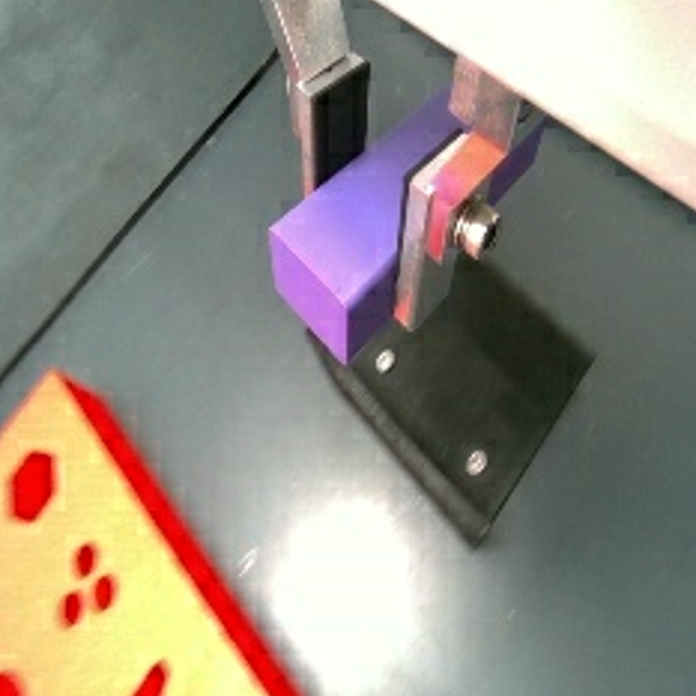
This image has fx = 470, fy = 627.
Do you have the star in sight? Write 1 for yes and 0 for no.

0

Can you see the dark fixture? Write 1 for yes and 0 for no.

1

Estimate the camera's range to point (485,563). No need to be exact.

28 centimeters

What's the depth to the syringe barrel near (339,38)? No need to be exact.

I can't find the syringe barrel in this picture.

